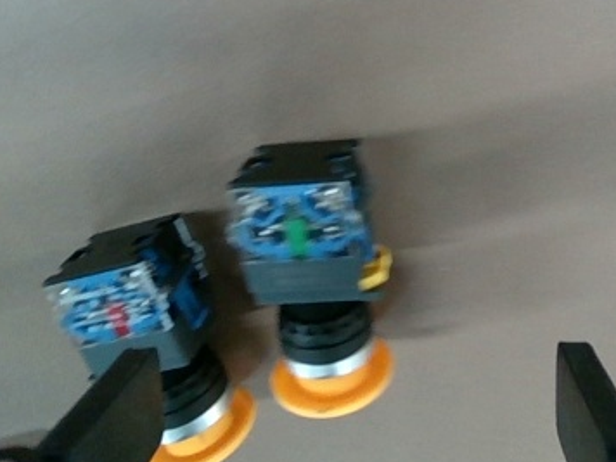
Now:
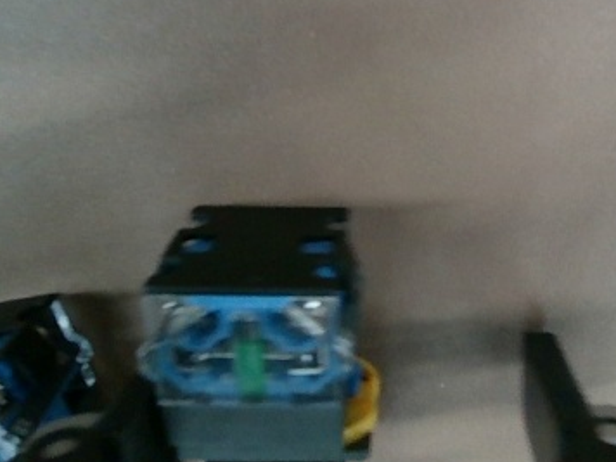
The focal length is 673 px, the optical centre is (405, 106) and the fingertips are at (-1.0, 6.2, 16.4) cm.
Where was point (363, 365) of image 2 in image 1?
[378, 246]
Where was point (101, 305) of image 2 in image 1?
[207, 220]
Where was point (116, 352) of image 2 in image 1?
[217, 252]
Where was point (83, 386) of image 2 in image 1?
[198, 278]
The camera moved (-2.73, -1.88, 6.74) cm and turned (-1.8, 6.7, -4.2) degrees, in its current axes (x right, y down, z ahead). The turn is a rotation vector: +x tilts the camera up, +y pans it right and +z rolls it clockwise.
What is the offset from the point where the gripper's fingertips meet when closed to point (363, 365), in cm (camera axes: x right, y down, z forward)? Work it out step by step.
Match in image 1: (378, 246)
Lens distortion: small
Corrected for the turn = (378, 246) rotated by (1.8, -6.7, 4.2) degrees = (289, 220)
Shift in y = 220 − 365 = -145 px
Pixels from centre = 220 − 106 = 114 px
Depth = (focal length × move down − pixels from centre × move ahead) ÷ shift = (673 × (-1.88) − 114 × 6.74) ÷ (-145) = (-1265.24 − 768.36) ÷ (-145) = -2033.6 ÷ (-145) = 14.0 cm
Right of the camera = (x − centre x) × depth ÷ focal length = (363 − 405) × 14.0 ÷ 673 = -0.9 cm
Down from the camera = (y − centre y) × depth ÷ focal length = (365 − 106) × 14.0 ÷ 673 = 5.4 cm
Offset = (right, down, depth) − fingertips = (-0.9, 5.4, 14.0) − (-1.0, 6.2, 16.4) = (0.1, -0.8, -2.4) cm
Between the fingers? yes
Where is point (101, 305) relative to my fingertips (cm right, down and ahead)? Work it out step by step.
Match in image 1: (207, 220)
Lens distortion: small
Corrected for the turn = (207, 220) rotated by (1.8, -6.7, 4.2) degrees = (112, 185)
Shift in y = 185 − 305 = -120 px
Pixels from centre = 185 − 106 = 79 px
Depth = (focal length × move down − pixels from centre × move ahead) ÷ shift = (673 × (-1.88) − 79 × 6.74) ÷ (-120) = (-1265.24 − 532.46) ÷ (-120) = -1797.7 ÷ (-120) = 15.0 cm
Right of the camera = (x − centre x) × depth ÷ focal length = (101 − 405) × 15.0 ÷ 673 = -6.8 cm
Down from the camera = (y − centre y) × depth ÷ focal length = (305 − 106) × 15.0 ÷ 673 = 4.4 cm
Offset = (right, down, depth) − fingertips = (-6.8, 4.4, 15.0) − (-1.0, 6.2, 16.4) = (-5.8, -1.8, -1.4) cm
Between the fingers? no
